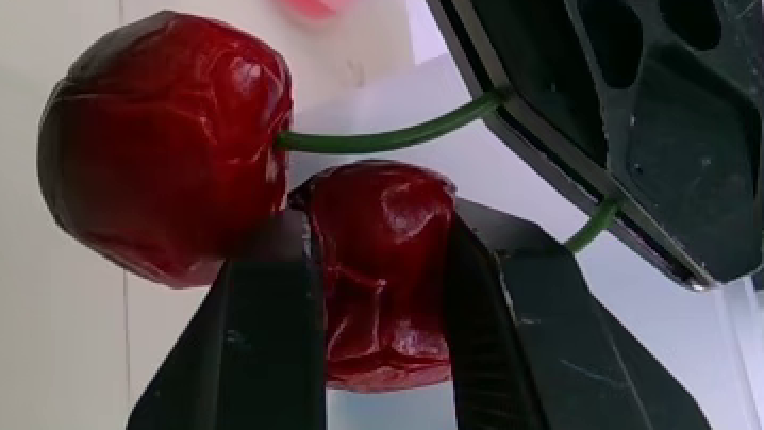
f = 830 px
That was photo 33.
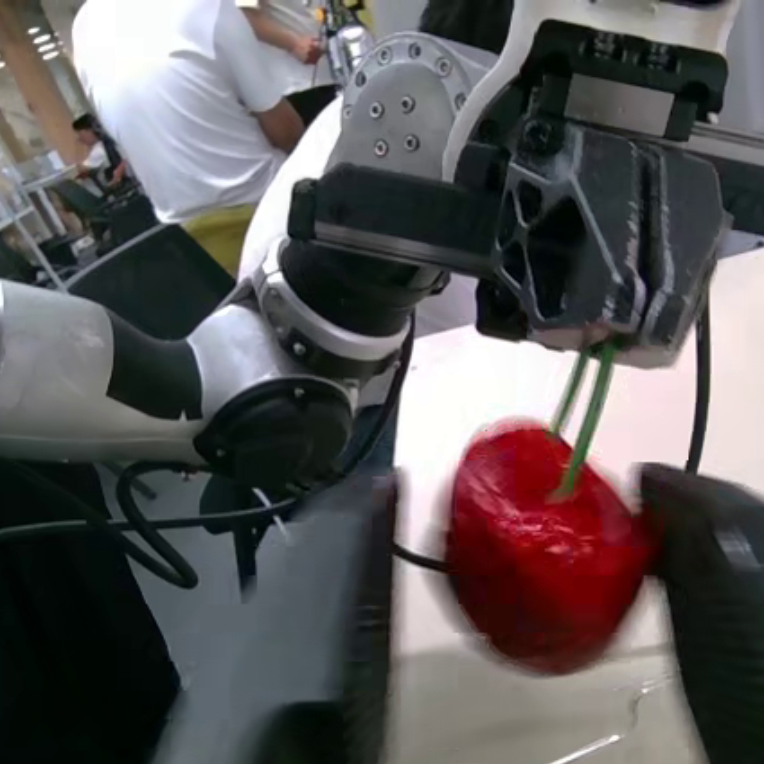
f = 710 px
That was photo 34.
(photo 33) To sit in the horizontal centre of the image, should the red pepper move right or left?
Right.

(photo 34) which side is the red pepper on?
Right.

